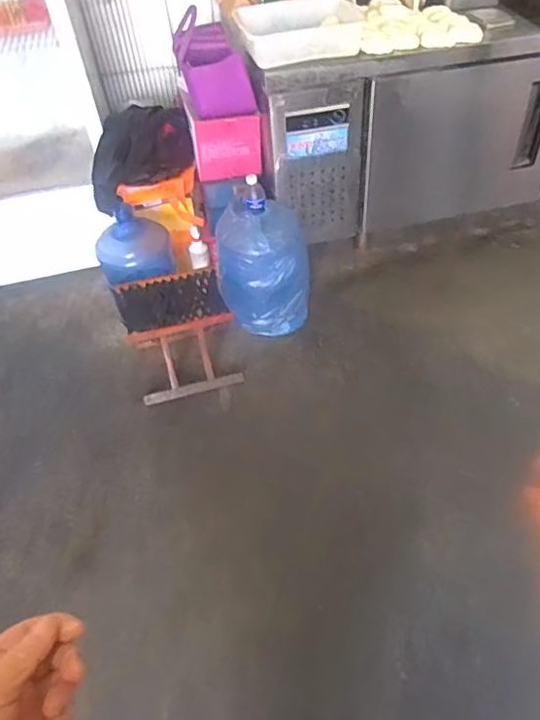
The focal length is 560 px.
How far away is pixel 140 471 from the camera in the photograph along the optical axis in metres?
1.630

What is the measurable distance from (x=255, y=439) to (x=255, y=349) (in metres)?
0.340

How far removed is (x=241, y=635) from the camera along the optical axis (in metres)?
1.345

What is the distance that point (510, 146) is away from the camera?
1.891m

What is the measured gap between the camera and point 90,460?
166.1 centimetres

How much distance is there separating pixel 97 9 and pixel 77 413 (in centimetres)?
150.4

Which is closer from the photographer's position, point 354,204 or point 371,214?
point 354,204

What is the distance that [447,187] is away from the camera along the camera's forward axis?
80.51 inches

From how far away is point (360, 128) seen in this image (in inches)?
66.90

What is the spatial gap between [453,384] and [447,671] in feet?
2.791

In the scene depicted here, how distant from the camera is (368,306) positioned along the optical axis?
195.6cm

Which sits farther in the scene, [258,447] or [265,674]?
[258,447]

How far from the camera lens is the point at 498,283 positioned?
1.989 meters

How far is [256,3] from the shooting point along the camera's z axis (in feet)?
5.364

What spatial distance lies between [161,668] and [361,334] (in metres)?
1.118

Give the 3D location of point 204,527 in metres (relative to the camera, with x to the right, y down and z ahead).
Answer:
(-0.168, 0.433, 1.513)

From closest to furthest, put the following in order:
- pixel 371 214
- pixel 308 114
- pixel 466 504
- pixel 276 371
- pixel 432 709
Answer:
1. pixel 432 709
2. pixel 466 504
3. pixel 308 114
4. pixel 276 371
5. pixel 371 214

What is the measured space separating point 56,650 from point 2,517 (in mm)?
1324

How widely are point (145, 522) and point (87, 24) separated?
5.945ft

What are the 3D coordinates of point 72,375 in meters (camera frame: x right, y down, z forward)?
(-0.645, 0.047, 1.883)

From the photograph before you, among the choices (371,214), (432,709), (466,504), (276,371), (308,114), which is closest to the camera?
(432,709)

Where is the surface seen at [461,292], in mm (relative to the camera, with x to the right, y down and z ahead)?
(692, -242, 1957)

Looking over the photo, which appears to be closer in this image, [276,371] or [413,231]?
[276,371]
